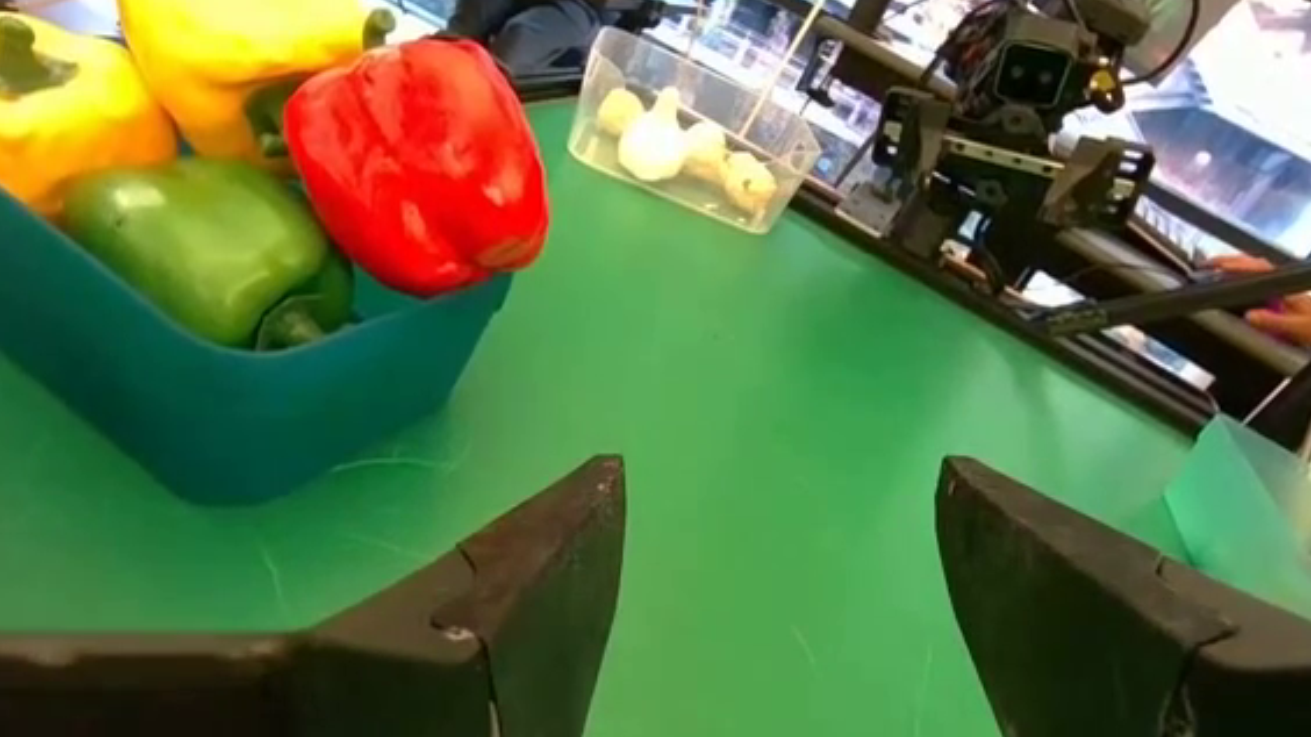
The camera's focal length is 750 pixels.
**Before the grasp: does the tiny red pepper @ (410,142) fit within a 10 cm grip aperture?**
yes

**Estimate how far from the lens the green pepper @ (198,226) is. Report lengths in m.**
approx. 0.226 m

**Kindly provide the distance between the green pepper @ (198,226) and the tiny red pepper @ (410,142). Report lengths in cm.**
approx. 7.0 cm

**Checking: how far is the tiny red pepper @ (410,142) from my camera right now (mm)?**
approx. 226 mm

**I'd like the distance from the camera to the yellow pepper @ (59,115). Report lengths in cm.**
approx. 22.4 cm

